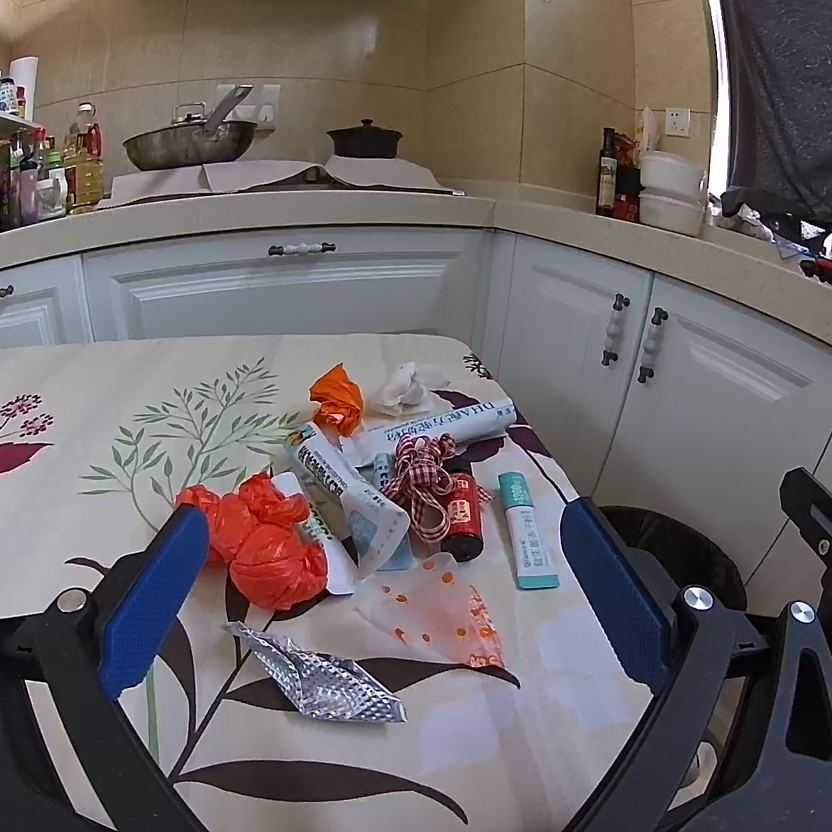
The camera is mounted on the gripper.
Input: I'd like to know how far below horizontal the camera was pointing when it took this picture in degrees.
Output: 29
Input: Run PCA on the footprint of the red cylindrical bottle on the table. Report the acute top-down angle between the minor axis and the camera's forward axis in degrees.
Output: 88
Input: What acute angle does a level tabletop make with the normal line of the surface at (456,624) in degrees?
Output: 86
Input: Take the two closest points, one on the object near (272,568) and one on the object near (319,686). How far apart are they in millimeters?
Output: 17
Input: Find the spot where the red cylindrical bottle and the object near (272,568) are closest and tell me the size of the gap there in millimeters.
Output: 64
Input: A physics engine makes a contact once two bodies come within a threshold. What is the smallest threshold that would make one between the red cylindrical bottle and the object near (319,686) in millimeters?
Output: 86
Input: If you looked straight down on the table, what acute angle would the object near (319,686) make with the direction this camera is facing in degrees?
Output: 77
